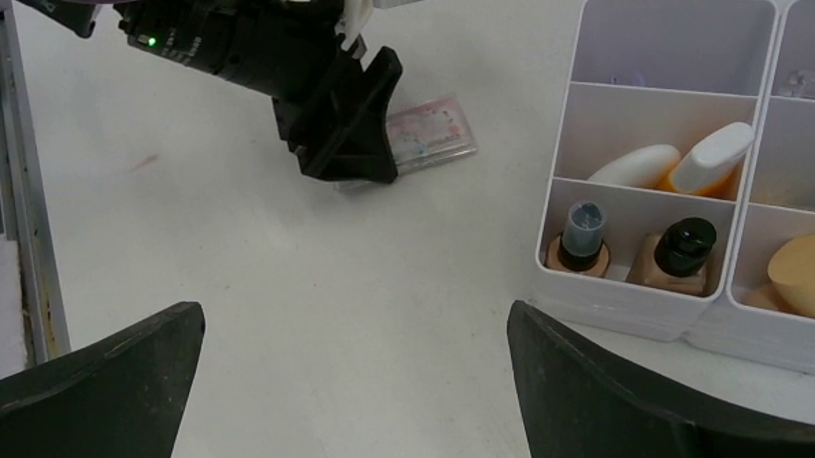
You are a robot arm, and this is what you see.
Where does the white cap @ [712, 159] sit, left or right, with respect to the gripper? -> Right
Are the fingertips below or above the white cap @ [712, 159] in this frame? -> Below
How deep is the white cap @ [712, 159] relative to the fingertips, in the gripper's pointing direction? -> 117 mm
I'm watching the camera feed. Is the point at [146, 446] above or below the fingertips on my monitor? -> Below
